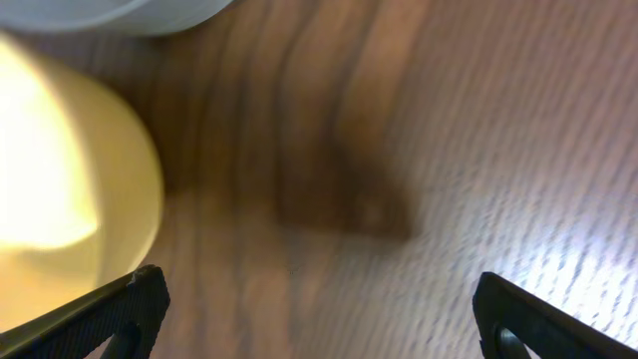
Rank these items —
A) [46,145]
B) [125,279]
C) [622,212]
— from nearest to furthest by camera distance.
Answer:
1. [125,279]
2. [622,212]
3. [46,145]

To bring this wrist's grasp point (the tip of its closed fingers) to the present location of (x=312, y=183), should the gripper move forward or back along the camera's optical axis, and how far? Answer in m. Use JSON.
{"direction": "forward", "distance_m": 0.032}

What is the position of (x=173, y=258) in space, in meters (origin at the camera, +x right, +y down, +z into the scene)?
(-0.063, 0.036, 0.142)

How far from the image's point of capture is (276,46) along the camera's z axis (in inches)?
4.81

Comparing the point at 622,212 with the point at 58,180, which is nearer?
the point at 622,212

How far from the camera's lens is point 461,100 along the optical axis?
11.4cm

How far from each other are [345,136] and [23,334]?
101 mm

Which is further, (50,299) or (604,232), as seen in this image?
(50,299)

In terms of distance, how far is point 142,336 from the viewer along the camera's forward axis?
86mm

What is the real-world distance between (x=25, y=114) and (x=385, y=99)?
0.15 metres

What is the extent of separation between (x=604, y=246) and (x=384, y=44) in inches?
4.14

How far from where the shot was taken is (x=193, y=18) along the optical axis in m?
0.12

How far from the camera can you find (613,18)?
0.337 feet

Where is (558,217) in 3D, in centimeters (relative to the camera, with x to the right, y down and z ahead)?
(8.6, 1.4, 11.3)

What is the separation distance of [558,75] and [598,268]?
6.9 centimetres

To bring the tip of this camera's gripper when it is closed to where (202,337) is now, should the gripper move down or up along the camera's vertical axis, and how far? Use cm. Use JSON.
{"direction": "down", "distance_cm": 3.7}

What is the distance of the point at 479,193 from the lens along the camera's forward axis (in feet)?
0.38

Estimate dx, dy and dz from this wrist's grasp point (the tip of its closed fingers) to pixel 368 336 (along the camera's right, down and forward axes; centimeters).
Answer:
(2.2, 3.0, 3.7)

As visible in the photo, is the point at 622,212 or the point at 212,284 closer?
the point at 622,212

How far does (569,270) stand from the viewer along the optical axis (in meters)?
0.12

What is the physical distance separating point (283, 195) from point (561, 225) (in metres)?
0.10

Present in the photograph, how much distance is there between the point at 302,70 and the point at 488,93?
0.07 m

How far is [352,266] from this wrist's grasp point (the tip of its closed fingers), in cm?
3.7

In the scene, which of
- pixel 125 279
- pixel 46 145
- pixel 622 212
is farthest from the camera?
pixel 46 145

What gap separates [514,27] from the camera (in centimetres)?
10.8

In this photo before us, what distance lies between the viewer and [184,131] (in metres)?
0.13

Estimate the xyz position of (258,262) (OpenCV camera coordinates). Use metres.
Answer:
(-0.024, 0.035, 0.136)
